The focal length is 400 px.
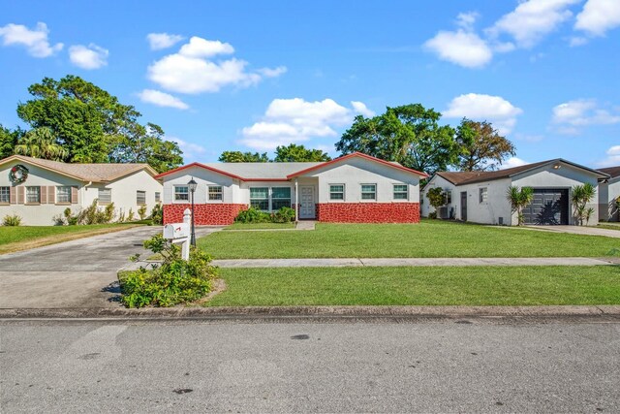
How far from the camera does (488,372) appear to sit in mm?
3926

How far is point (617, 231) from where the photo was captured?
19.5 metres

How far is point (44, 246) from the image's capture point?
15141 millimetres

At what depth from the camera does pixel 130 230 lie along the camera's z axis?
72.4ft

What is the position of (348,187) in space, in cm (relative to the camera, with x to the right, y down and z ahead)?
(241, -122, 2538)

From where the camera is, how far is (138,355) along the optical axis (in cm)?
450

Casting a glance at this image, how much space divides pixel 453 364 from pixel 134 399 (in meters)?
3.07

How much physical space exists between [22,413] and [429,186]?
35637mm

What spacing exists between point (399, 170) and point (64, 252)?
61.2 feet

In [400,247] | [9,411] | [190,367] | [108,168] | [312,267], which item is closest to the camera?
[9,411]

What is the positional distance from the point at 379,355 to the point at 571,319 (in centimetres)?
321

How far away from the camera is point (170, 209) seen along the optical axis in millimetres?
25047

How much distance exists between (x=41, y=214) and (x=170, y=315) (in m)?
24.9

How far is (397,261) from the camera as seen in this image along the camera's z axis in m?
10.4

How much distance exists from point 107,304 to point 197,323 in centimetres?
188

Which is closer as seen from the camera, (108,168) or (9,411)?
(9,411)

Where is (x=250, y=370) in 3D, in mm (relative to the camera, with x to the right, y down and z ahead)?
(-595, 1634, 4027)

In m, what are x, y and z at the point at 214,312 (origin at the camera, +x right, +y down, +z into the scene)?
(-1.46, 1.61, 6.16)

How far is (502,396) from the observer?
3443 mm

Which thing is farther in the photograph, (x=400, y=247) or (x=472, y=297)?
(x=400, y=247)

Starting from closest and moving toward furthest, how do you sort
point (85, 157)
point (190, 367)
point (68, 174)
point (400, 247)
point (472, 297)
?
point (190, 367), point (472, 297), point (400, 247), point (68, 174), point (85, 157)

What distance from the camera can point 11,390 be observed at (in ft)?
12.0

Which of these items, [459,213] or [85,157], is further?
[85,157]
